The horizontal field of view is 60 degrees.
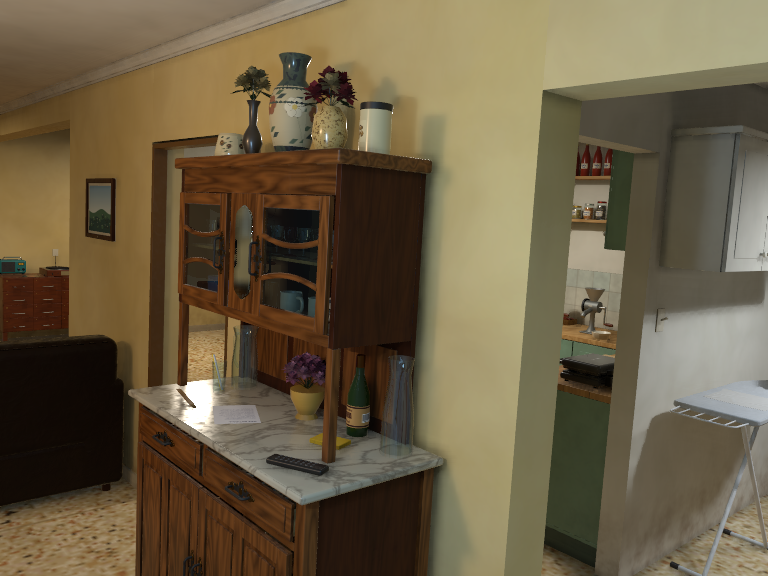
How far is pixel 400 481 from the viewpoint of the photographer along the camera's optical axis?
195.1 centimetres

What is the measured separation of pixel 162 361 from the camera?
3756 mm

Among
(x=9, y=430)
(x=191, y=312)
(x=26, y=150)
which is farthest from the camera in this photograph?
(x=191, y=312)

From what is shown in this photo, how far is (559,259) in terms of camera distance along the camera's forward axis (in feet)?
6.091

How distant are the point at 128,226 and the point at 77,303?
3.593 ft

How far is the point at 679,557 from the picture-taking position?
11.302ft

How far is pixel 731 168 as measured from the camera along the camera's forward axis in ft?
9.179

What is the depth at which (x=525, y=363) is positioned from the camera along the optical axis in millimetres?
1810

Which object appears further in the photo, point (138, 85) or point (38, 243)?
point (38, 243)

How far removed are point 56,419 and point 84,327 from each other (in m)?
1.109

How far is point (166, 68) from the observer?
11.289 feet

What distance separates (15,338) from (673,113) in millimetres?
7113

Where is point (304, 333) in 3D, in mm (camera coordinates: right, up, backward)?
(-233, -133, -1963)

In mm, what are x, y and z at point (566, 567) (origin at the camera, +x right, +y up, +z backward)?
(893, -1367, -3279)

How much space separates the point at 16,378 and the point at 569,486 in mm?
2863

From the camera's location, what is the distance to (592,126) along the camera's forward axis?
256.9 cm

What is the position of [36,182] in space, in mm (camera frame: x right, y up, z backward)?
(-3838, 1165, -7403)

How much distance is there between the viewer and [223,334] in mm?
8768

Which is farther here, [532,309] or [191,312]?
[191,312]

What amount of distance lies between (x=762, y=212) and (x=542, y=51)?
1853mm

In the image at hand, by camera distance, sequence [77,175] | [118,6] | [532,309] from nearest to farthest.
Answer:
[532,309]
[118,6]
[77,175]

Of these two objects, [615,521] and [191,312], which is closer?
[615,521]

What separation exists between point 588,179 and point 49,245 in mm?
5857
